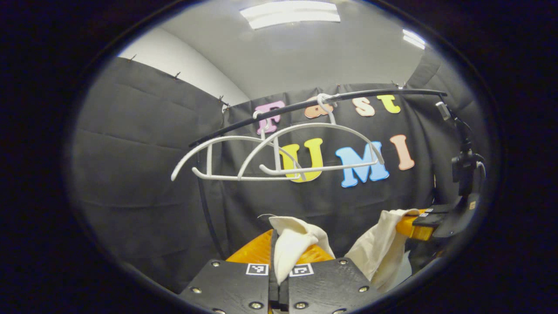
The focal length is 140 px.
1. is the point at (288, 252) behind the point at (272, 208) depth-wise
No
2. Distance, the point at (240, 118) to the point at (288, 252) (inches)?
47
3. How distant is the point at (384, 172) from the point at (272, 208) (inches)?
27
4. In this picture, how far from the camera is the point at (240, 118) (inches)?
44
